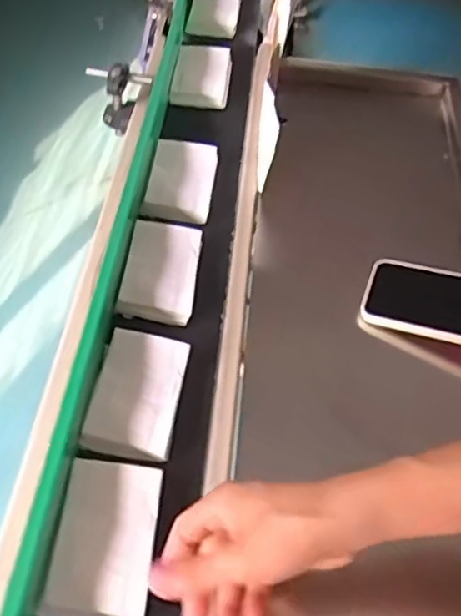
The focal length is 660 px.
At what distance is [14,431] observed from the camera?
63.46 inches

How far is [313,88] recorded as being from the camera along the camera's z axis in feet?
2.858

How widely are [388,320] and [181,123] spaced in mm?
416

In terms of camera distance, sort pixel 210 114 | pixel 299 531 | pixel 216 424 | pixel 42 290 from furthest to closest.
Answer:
pixel 42 290, pixel 210 114, pixel 216 424, pixel 299 531

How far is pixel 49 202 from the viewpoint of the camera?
6.678 feet

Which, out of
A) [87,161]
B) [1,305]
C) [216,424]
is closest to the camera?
[216,424]

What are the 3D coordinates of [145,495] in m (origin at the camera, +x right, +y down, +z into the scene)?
(-0.064, 0.139, 0.507)

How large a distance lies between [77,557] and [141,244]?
28.9 centimetres

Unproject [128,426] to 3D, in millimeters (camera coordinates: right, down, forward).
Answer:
(-82, 95, 538)

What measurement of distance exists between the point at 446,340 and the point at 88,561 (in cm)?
36.1

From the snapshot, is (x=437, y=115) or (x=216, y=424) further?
(x=437, y=115)

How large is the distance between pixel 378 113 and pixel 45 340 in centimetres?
98.6

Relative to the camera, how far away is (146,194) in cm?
69.8

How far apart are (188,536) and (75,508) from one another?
8.8 cm

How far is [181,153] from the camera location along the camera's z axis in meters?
0.744

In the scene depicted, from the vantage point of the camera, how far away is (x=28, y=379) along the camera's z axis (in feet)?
5.156

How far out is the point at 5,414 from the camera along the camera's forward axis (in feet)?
5.196

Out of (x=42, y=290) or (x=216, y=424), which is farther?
(x=42, y=290)

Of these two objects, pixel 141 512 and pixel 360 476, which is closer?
pixel 360 476

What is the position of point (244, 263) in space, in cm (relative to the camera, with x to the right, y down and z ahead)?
(1.5, -4.8, 70.3)

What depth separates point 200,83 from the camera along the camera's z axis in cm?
82.5

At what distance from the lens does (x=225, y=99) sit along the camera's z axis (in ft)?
2.724

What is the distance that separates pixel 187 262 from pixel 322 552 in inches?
12.51
